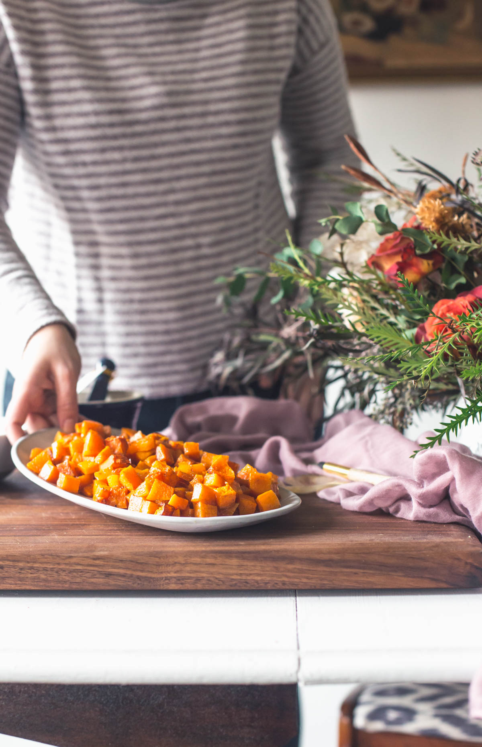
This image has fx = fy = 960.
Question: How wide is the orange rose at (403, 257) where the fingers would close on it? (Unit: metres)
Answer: Probably around 0.082 m.

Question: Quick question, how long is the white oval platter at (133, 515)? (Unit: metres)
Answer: It comes to about 0.312 m.

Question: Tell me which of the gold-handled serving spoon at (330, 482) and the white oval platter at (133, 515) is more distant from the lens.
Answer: The gold-handled serving spoon is farther.

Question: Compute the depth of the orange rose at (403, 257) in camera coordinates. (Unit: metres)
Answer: I'd say 1.158 m.

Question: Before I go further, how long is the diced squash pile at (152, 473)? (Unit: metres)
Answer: About 0.287 m, I think.

